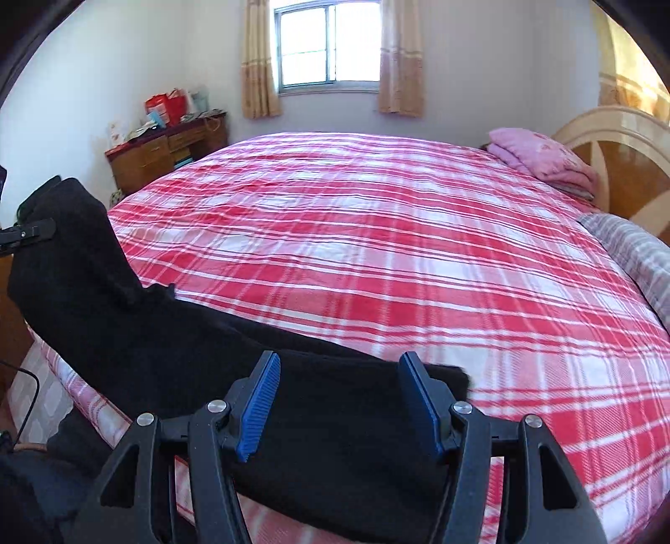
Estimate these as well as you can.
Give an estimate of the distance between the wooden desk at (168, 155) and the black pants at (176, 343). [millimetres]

Best guess: 2123 millimetres.

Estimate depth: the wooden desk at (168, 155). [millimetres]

Its depth is about 1558 millimetres.

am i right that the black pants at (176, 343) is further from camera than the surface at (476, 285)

No.

